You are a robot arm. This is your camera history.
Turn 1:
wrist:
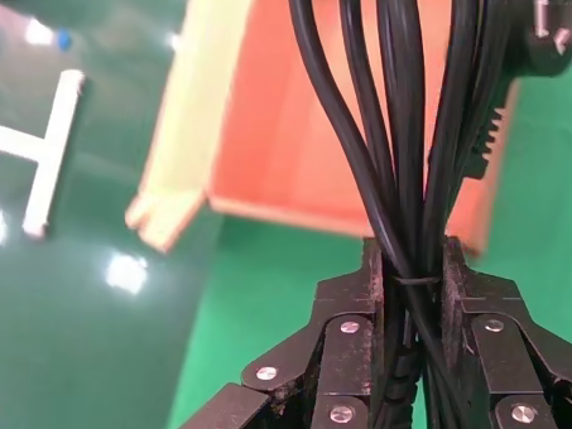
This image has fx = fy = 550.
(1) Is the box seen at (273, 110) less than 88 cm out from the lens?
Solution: Yes.
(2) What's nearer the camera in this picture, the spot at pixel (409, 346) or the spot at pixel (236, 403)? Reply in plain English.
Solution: From the camera's viewpoint, the closer of the spot at pixel (409, 346) and the spot at pixel (236, 403) is the spot at pixel (236, 403).
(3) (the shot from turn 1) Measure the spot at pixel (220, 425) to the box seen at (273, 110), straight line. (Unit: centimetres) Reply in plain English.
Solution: The direct distance between the spot at pixel (220, 425) and the box seen at (273, 110) works out to 33.3 cm.
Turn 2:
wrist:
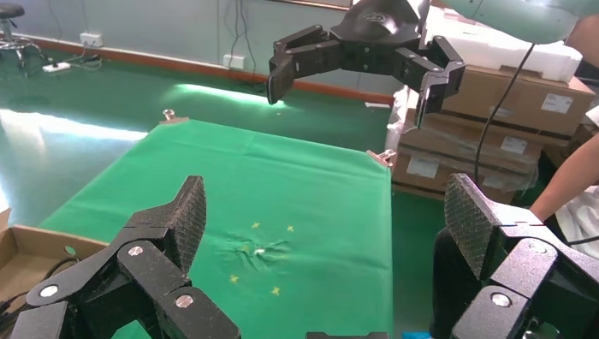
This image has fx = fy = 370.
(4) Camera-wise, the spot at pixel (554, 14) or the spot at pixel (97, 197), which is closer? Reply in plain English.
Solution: Of the spot at pixel (554, 14) and the spot at pixel (97, 197), the lower depth value goes to the spot at pixel (554, 14).
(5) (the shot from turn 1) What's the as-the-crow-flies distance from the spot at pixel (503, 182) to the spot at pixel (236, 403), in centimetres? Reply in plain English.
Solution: As the crow flies, the spot at pixel (503, 182) to the spot at pixel (236, 403) is 26.8 cm.
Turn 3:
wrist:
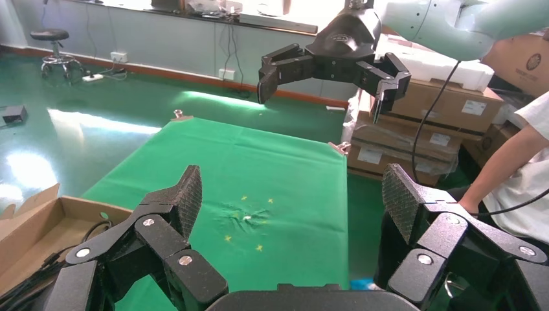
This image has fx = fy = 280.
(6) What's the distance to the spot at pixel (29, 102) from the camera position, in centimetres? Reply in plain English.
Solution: Seen from the camera, the spot at pixel (29, 102) lies at a depth of 250.9 cm.
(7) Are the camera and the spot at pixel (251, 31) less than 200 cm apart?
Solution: No.
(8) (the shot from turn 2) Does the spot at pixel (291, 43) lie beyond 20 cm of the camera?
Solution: Yes.
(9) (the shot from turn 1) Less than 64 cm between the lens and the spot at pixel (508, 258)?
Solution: Yes.
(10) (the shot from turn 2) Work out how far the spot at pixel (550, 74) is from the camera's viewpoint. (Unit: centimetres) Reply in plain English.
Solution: Relative to the camera, the spot at pixel (550, 74) sits at a depth of 159.8 cm.
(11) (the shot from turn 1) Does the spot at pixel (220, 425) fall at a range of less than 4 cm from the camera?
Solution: No.
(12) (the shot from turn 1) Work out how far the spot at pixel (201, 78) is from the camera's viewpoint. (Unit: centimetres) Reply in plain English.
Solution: Seen from the camera, the spot at pixel (201, 78) lies at a depth of 49.1 cm.
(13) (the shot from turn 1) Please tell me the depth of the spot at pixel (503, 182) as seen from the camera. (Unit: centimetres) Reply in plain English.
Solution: From the lens, the spot at pixel (503, 182) is about 32.1 cm away.
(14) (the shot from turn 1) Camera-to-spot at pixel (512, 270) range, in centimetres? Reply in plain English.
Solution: Measured from the camera, the spot at pixel (512, 270) is 30.9 cm away.
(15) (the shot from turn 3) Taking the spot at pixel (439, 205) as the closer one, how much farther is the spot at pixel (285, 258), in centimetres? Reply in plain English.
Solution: Taking the spot at pixel (439, 205) as the reference, the spot at pixel (285, 258) is farther away by 41.4 cm.
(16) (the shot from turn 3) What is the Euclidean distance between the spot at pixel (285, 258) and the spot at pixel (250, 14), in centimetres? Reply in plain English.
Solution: The Euclidean distance from the spot at pixel (285, 258) to the spot at pixel (250, 14) measures 264.1 cm.
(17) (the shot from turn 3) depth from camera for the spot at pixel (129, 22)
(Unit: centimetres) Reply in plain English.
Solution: The spot at pixel (129, 22) is at a depth of 290.9 cm.
